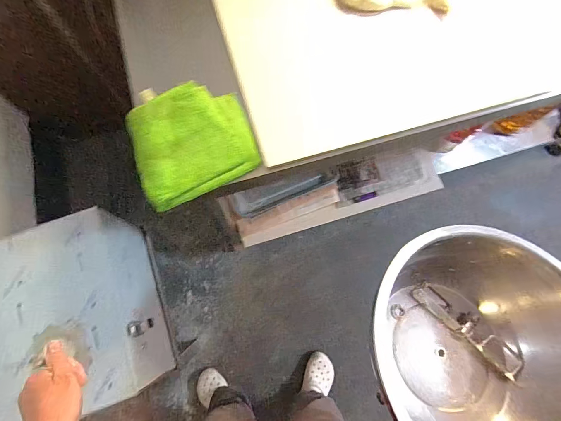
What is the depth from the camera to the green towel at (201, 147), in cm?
54.8
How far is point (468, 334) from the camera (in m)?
0.590
